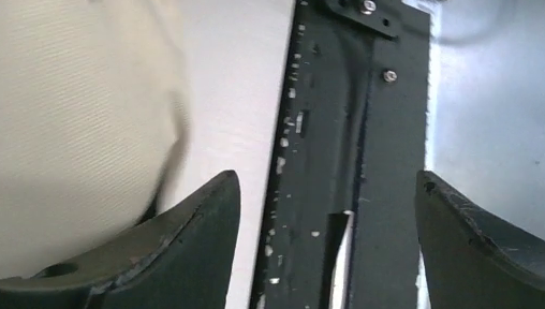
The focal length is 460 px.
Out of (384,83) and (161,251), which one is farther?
(384,83)

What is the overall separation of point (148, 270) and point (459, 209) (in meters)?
0.068

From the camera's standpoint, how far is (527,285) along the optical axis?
6.1cm

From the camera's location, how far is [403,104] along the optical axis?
33.8 cm

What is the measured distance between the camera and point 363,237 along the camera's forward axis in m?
0.308

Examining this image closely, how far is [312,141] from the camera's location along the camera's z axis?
30.4 cm

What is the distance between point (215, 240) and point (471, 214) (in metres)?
0.062

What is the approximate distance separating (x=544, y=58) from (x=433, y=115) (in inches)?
7.27

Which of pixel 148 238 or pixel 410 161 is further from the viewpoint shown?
pixel 410 161

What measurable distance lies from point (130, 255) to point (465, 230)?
65mm

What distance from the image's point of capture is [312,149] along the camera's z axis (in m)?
0.303

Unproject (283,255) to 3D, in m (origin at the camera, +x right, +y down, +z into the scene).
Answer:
(0.008, 0.061, 0.284)

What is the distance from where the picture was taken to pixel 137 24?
168 mm

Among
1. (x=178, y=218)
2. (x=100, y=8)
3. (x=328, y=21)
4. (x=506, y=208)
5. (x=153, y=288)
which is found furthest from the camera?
(x=506, y=208)

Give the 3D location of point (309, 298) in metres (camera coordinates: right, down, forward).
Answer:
(0.024, 0.088, 0.287)

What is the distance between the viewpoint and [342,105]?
0.317 m

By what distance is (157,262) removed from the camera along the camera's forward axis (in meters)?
0.084

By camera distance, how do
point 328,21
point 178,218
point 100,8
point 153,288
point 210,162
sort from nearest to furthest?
point 153,288 < point 178,218 < point 100,8 < point 210,162 < point 328,21

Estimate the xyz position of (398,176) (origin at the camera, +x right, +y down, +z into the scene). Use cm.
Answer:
(9.2, 1.6, 32.7)

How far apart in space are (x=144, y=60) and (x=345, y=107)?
0.581 feet

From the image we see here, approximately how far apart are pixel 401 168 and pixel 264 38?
13.5 centimetres

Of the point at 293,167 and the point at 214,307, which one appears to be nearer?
the point at 214,307

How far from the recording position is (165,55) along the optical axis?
7.17 inches
